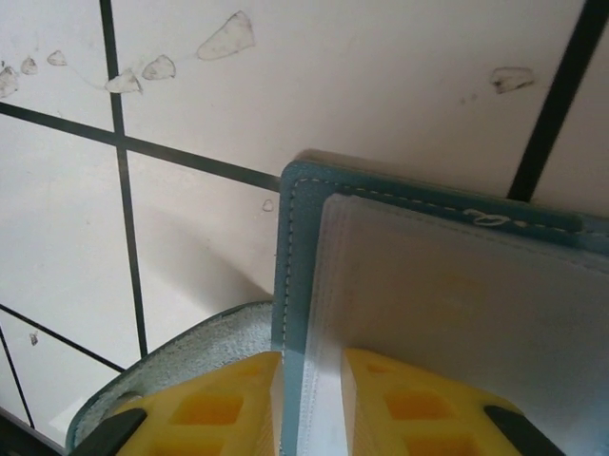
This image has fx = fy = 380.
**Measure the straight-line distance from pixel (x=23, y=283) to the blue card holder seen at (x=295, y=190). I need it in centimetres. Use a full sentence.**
Taking depth into account, pixel (x=23, y=283) and the blue card holder seen at (x=295, y=190) are 14.6 centimeters apart.

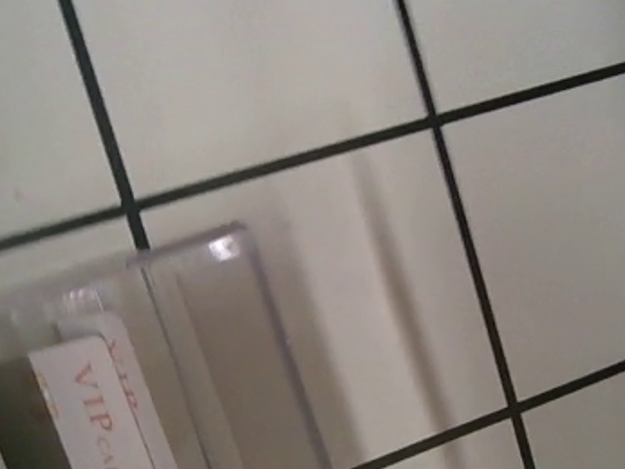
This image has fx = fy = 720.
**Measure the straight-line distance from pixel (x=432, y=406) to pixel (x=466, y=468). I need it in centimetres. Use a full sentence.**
Taking depth into account, pixel (x=432, y=406) and pixel (x=466, y=468) are 2.5 centimeters apart.

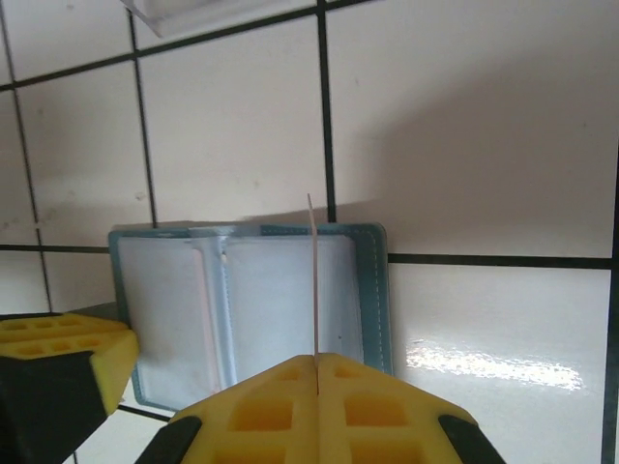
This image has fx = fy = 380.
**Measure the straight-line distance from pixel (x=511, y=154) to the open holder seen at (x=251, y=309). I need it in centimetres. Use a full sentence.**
Taking depth into account, pixel (x=511, y=154) and the open holder seen at (x=251, y=309) are 12.2 centimeters apart.

